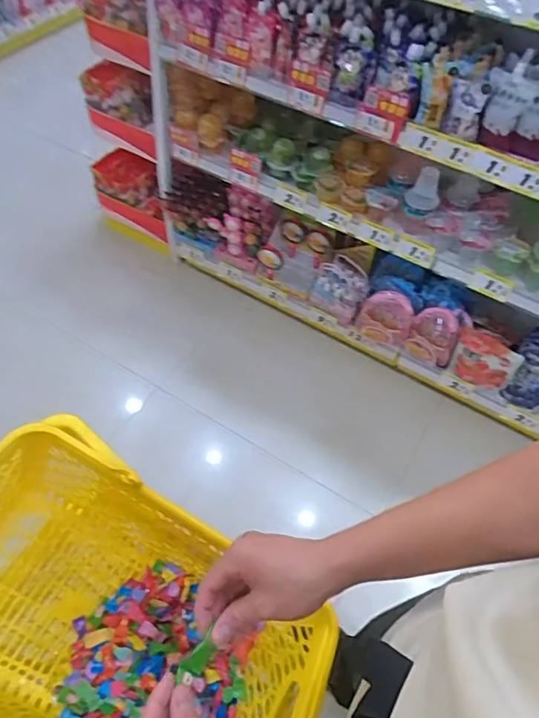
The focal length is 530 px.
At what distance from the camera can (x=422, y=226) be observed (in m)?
1.377

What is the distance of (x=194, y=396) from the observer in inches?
65.82

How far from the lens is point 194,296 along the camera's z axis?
1891 millimetres

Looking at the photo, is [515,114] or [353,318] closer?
[515,114]

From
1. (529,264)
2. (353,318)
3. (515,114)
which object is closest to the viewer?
(515,114)

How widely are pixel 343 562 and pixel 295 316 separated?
1.455 metres

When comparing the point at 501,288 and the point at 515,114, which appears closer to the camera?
the point at 515,114

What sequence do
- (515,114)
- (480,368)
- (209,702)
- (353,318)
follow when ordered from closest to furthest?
(209,702) → (515,114) → (480,368) → (353,318)

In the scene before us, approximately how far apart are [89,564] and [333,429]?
89.1cm

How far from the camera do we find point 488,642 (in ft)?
0.993

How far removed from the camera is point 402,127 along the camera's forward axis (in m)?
1.194

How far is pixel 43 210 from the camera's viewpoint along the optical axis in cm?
228.0

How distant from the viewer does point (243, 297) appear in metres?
1.959

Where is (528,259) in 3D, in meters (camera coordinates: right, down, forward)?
(0.621, -0.240, 1.279)

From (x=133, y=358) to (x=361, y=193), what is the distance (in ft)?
2.838

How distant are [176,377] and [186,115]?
2.640ft

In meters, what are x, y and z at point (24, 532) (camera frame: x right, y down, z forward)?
(-0.347, 0.246, 0.758)

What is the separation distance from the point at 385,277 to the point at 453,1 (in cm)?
77.9

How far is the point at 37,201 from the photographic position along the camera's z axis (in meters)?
2.275

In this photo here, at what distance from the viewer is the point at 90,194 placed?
240.6 centimetres

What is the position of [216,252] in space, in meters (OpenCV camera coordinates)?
(-0.181, -0.362, 1.814)

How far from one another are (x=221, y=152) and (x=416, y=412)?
98.0 cm

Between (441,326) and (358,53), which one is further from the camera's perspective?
(441,326)
